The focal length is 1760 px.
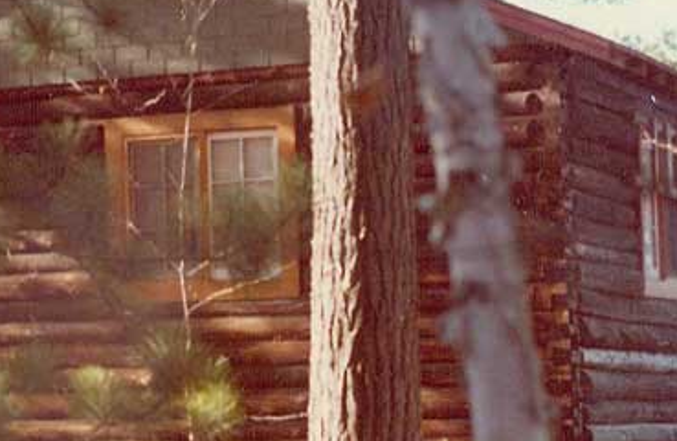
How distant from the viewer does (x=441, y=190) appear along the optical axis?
9.69ft

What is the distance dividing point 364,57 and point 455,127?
5.47 meters

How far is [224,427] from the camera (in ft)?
24.8

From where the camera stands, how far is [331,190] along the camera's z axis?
27.5 ft

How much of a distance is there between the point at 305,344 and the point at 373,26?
4878 millimetres

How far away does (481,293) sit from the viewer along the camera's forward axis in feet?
9.54

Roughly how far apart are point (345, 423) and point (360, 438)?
0.10m

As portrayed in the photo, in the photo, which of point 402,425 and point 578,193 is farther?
point 578,193

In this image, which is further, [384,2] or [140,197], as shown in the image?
[140,197]

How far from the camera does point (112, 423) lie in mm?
6935

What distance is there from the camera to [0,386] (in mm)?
6573

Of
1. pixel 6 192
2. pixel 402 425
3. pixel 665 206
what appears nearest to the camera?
pixel 6 192

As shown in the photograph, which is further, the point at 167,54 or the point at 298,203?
the point at 167,54

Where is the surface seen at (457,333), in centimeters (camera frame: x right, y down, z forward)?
(19, 18, 291)

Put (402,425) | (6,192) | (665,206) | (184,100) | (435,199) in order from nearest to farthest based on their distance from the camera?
(435,199) → (6,192) → (402,425) → (184,100) → (665,206)

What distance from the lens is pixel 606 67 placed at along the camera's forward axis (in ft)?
45.5

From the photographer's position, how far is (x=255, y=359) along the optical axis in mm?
13039

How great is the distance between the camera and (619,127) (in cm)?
1424

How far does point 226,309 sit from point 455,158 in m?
10.3

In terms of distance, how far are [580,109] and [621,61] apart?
79 cm

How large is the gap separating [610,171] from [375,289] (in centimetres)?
611

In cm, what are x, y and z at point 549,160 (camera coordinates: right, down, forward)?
(149, -42, 1260)

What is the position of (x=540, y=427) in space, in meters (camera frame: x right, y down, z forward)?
(0.33, 0.34, 2.96)
